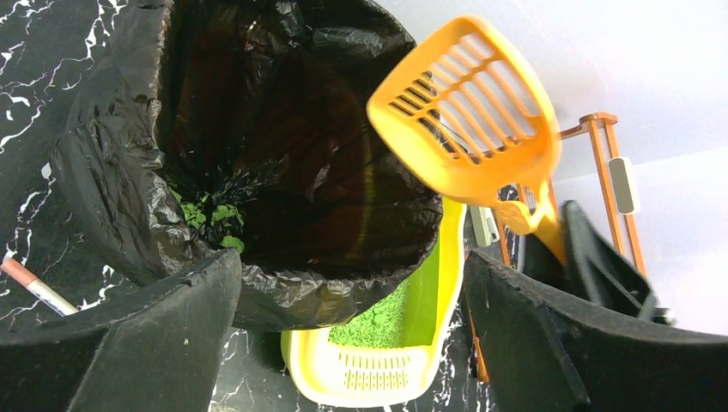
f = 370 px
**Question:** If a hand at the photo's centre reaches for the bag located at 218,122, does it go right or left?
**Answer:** left

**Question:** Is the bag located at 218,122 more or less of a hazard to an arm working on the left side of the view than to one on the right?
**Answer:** more

